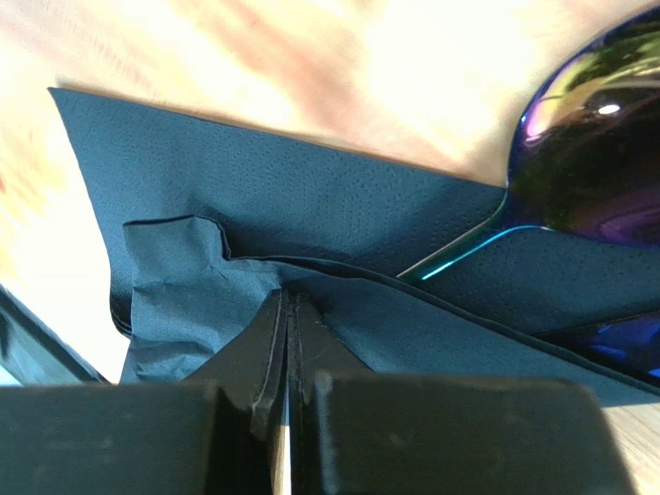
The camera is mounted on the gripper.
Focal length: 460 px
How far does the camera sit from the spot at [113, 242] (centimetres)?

18.5 cm.

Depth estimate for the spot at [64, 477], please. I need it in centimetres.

2.9 cm.

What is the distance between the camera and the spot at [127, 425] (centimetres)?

3.1 cm.

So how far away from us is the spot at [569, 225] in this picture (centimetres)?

9.2 cm.

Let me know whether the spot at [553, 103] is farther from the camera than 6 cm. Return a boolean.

True

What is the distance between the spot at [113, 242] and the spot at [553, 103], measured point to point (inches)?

6.6 in.

